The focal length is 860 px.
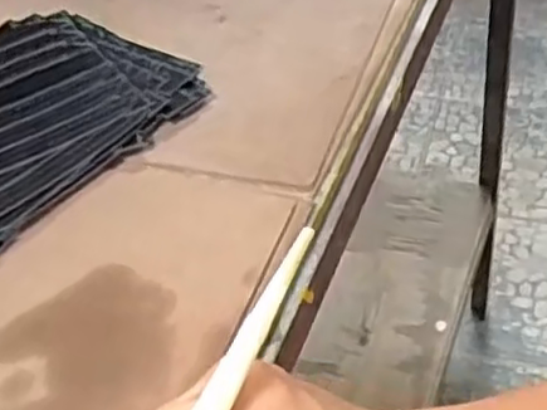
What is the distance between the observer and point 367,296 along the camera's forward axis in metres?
1.016

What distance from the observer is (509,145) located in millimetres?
1530

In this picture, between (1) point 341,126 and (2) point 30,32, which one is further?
(2) point 30,32

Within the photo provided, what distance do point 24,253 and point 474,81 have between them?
4.428 ft

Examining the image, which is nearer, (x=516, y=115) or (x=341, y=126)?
(x=341, y=126)

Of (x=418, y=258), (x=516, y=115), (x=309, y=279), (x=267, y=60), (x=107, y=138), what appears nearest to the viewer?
(x=309, y=279)

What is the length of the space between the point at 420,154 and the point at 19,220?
1159mm

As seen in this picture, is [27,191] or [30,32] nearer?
[27,191]

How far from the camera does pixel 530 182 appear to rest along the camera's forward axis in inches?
57.00

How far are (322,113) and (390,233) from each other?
617mm

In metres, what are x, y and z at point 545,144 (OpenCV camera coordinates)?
(0.480, -0.108, 1.502)

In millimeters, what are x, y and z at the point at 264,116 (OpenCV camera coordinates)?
(-4, -49, 483)

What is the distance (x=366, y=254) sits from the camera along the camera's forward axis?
105.7cm

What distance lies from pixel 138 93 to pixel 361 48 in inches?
5.36

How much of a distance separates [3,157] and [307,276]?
0.576ft

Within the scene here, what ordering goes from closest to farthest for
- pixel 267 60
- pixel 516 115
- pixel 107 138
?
pixel 107 138 < pixel 267 60 < pixel 516 115

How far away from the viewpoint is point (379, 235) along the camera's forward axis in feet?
3.532

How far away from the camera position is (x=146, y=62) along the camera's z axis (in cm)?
51.7

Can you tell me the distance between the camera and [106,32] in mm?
545

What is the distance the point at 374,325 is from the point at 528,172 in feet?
2.010

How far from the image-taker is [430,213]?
1.097 meters

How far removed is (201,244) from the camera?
41.6cm

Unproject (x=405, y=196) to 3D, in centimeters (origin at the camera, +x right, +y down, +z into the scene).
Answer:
(17.3, -1.1, 111.8)
